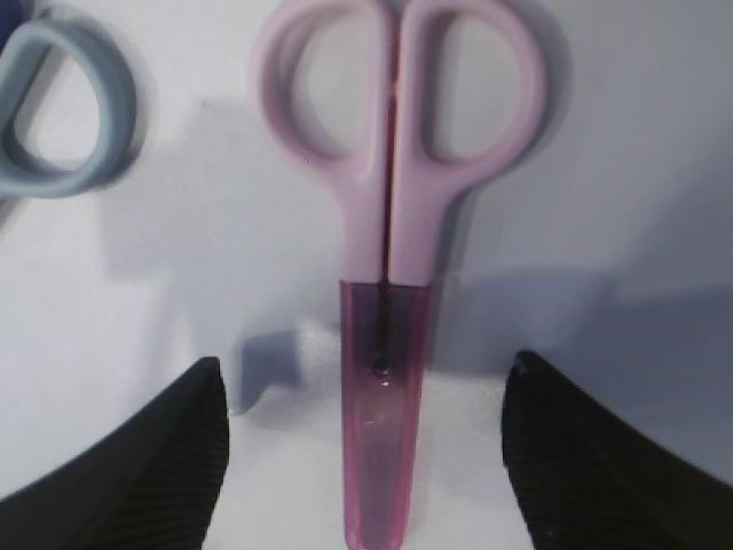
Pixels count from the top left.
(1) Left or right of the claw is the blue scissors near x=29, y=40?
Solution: left
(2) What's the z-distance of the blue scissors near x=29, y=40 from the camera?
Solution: 10.5cm
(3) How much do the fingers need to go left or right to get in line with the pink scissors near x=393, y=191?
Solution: 0.6cm right
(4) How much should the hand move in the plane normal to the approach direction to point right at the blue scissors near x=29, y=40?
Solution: 6.1cm left; 6.6cm up
